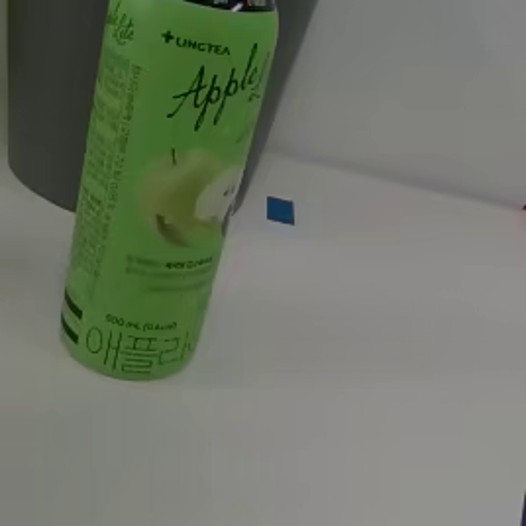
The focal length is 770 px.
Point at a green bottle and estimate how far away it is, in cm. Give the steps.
Location: (185, 57)
Edges: (94, 98), (254, 127)
Size in the image = sqrt((254 - 94)^2 + (127 - 98)^2) = 163 px
True size ≈ 6.0 cm
Depth = focal length * true size / size in the image = 770 * 6.0 / 163 = 28.3 cm
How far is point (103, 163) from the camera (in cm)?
28.7
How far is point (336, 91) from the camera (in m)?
0.589
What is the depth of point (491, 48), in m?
0.571
